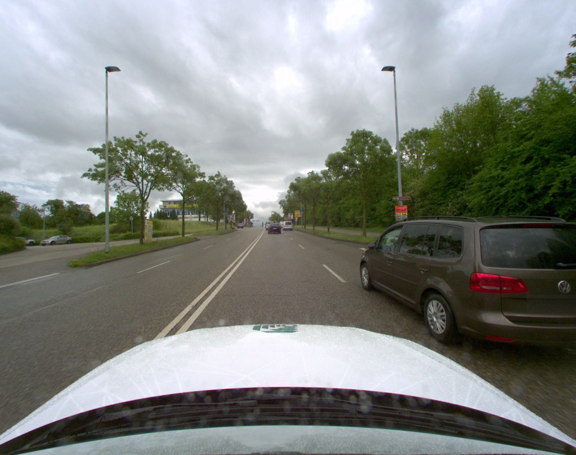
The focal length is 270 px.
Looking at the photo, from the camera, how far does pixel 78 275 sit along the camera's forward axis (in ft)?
29.5

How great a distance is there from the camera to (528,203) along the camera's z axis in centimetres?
1394

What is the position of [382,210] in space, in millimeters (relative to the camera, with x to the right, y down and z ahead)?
(10526, -1960, 31496)

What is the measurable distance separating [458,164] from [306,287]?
17132mm

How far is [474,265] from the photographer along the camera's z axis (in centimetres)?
310

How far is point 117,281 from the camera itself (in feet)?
25.1

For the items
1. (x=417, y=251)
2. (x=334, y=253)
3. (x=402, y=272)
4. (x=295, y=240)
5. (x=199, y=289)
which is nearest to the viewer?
(x=417, y=251)

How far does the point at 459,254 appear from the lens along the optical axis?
3.42m

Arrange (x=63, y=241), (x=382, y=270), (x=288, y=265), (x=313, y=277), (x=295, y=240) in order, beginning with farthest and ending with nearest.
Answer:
(x=63, y=241) > (x=295, y=240) > (x=288, y=265) > (x=313, y=277) > (x=382, y=270)

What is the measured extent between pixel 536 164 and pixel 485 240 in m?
13.5

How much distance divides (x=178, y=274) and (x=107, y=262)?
6.56 metres

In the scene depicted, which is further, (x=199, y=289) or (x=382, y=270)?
(x=199, y=289)

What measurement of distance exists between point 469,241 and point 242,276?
5.66 m

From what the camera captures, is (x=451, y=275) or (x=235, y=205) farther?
(x=235, y=205)

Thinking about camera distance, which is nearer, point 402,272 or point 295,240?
point 402,272

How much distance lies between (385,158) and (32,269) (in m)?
20.2

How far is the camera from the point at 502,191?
14.7m

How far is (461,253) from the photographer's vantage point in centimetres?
347

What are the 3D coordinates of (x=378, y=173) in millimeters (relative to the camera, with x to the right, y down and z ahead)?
(6511, -3913, 20237)

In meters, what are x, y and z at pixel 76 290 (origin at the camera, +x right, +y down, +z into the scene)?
(-5.48, 1.59, 6.74)

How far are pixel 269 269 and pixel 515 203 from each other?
13.2 m

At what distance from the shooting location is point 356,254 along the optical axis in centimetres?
1307

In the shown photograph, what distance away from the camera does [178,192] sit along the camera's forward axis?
28238mm
